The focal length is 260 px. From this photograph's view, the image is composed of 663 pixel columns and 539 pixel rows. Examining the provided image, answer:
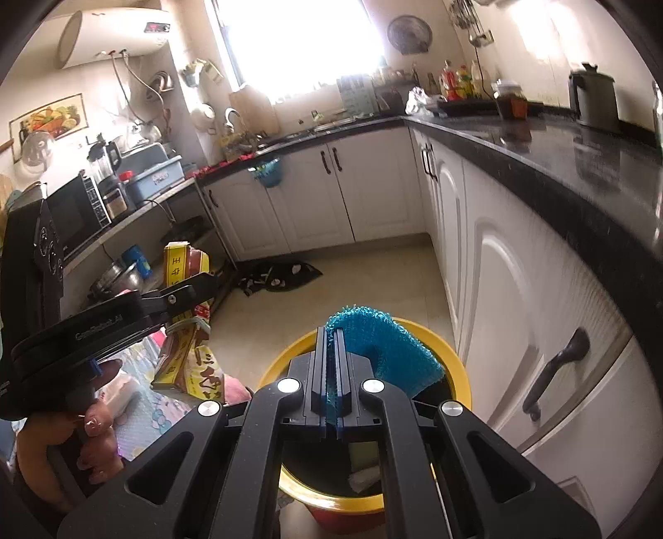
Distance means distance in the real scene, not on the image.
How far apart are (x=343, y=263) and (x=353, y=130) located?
0.74m

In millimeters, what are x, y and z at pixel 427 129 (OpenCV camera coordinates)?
(212, -309, 459)

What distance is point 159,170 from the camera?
1128 millimetres

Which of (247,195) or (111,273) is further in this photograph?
(247,195)

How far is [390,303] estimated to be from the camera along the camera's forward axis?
1.12 meters

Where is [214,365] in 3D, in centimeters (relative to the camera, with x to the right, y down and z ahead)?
(-7.5, 6.0, 14.5)

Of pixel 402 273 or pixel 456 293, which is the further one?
pixel 402 273

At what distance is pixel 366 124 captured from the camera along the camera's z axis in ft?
3.47

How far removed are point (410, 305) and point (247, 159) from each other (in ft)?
3.68

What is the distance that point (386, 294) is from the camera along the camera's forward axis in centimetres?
117.4

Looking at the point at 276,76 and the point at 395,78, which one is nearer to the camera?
the point at 395,78

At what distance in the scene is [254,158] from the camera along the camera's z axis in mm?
1237

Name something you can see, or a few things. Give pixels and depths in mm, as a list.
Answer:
- yellow-rimmed trash bin [452, 361]: 265 mm
- teal scouring cloth [385, 344]: 118 mm

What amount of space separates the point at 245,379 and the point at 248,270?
0.88 metres

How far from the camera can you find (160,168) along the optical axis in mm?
1131

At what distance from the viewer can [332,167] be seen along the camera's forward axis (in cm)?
121.1

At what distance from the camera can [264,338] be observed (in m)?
1.16

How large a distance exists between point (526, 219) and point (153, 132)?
1818 millimetres
